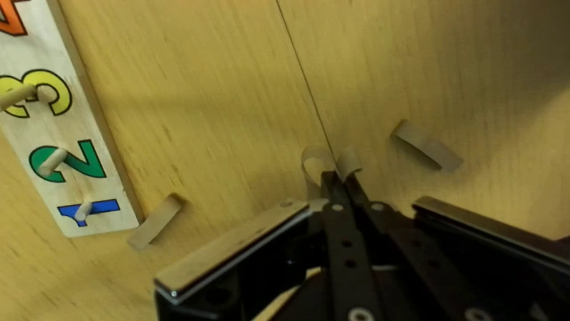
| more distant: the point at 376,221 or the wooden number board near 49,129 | wooden number board near 49,129 |
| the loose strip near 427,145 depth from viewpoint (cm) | 22.7 |
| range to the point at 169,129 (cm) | 21.0 |
